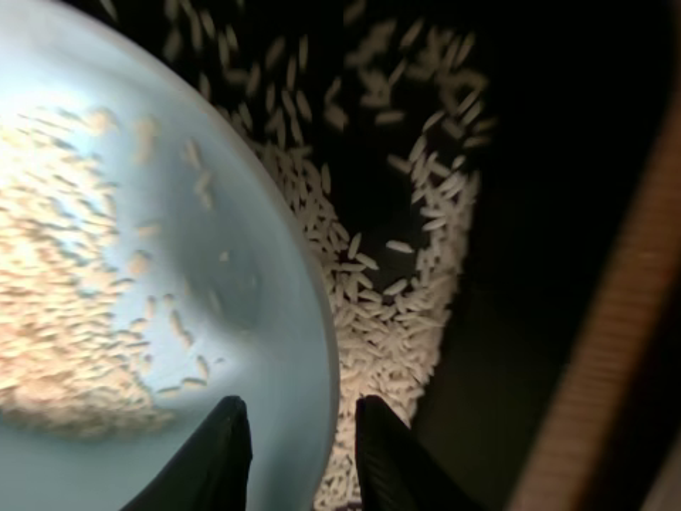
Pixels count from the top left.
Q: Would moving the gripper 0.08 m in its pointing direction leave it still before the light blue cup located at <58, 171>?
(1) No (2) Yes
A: 1
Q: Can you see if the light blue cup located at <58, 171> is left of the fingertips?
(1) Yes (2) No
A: 1
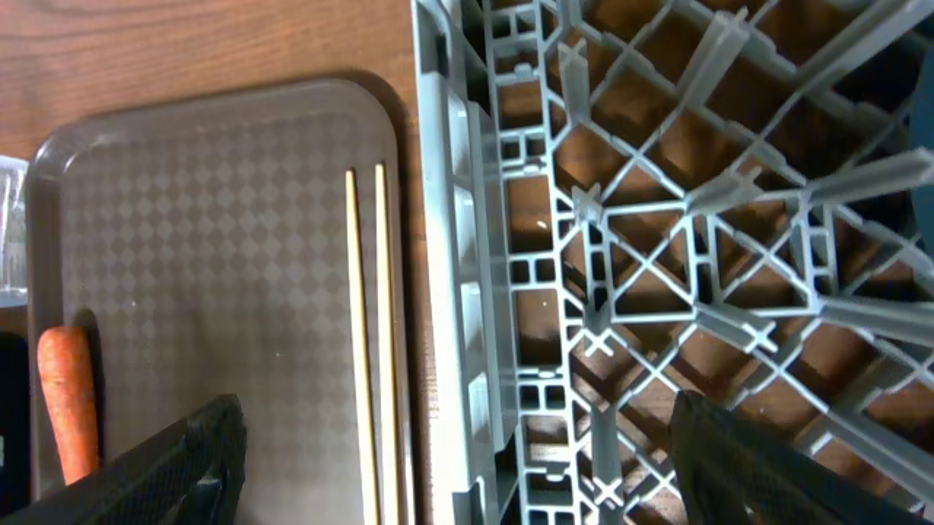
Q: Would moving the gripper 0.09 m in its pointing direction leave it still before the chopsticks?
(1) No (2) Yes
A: 2
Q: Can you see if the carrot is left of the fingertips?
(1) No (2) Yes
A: 2
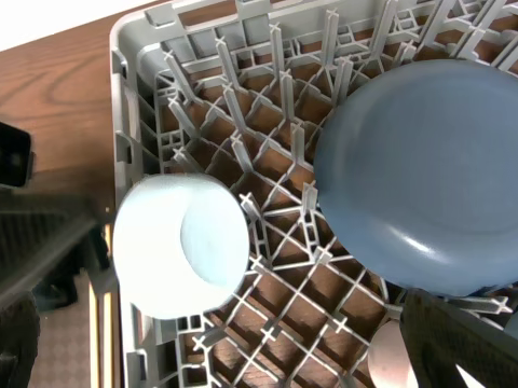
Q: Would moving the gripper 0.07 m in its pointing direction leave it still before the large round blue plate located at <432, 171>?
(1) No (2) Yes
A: 2
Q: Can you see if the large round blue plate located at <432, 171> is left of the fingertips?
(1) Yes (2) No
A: 2
